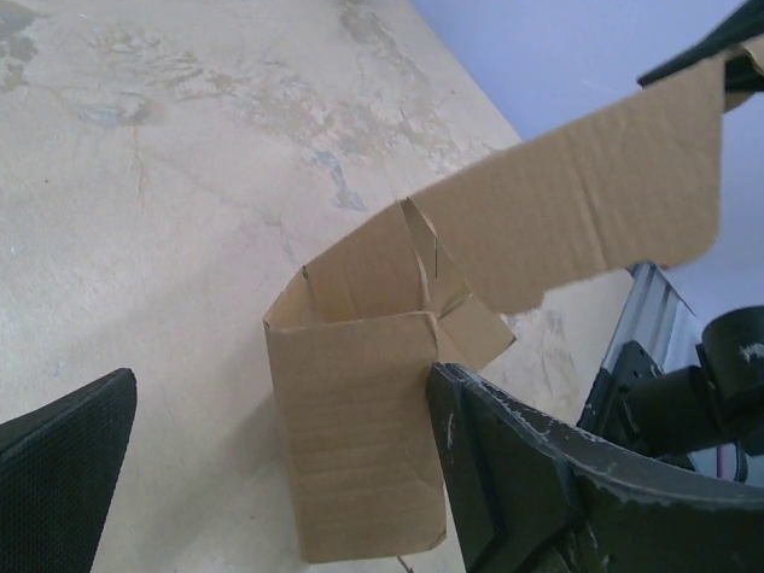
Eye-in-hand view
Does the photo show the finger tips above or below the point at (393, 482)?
Above.
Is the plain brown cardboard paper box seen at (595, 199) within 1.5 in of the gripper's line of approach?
No.
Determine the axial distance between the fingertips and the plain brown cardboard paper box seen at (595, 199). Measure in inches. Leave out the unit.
1.0
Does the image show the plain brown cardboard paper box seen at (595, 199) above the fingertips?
Yes.
